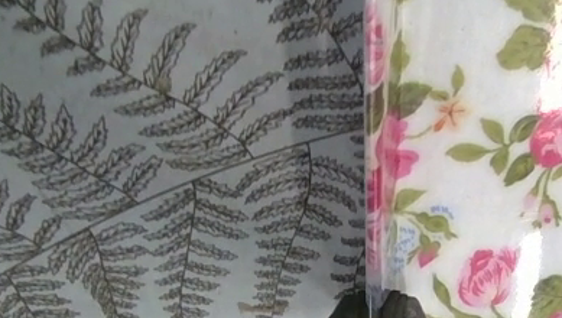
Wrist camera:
How far does the surface at (484,156) lie from the point of view of this shot (millimeters)? Just the number.
133

How far does the surface at (322,315) lie from the point of view of this shot (millimeters)? Just the number.
151

How far does the surface at (276,145) lie from the point of view of this shot (millimeters)? Just the number.
129

How far does the surface at (205,12) lie from the point of view of this shot (millimeters)? Just the number.
115

How far does the surface at (294,249) lie from the point of view of this shot (millimeters)? Just the number.
141

